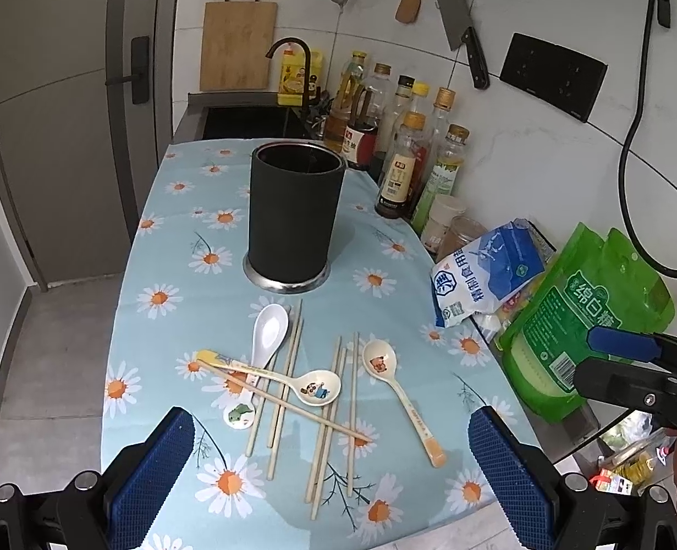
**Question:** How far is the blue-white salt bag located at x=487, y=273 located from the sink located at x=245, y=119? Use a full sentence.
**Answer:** The vector from the blue-white salt bag located at x=487, y=273 to the sink located at x=245, y=119 has a length of 106.1 cm.

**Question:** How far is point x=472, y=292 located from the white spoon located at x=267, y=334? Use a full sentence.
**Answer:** The vector from point x=472, y=292 to the white spoon located at x=267, y=334 has a length of 27.6 cm.

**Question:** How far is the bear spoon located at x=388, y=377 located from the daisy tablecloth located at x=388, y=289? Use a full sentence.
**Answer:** The vector from the bear spoon located at x=388, y=377 to the daisy tablecloth located at x=388, y=289 has a length of 14.8 cm.

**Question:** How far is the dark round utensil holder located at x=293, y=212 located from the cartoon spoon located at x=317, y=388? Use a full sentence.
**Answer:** The vector from the dark round utensil holder located at x=293, y=212 to the cartoon spoon located at x=317, y=388 has a length of 18.7 cm.

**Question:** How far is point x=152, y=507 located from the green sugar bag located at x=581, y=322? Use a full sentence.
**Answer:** The vector from point x=152, y=507 to the green sugar bag located at x=581, y=322 has a length of 40.0 cm.

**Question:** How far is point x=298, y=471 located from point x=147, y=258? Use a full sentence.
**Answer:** The vector from point x=298, y=471 to point x=147, y=258 has a length of 35.6 cm.

